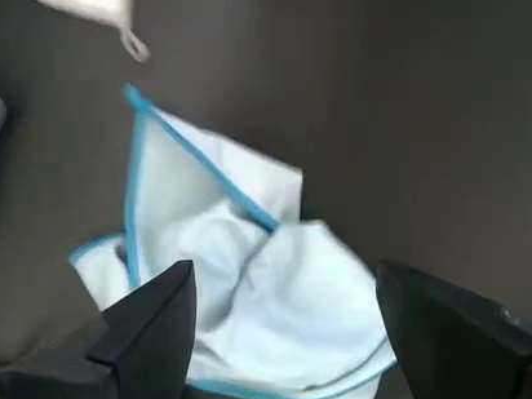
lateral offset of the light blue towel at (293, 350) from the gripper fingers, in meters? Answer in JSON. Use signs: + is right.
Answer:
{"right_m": 0.014}
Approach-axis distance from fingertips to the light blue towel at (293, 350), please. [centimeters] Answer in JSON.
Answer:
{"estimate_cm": 8.7}
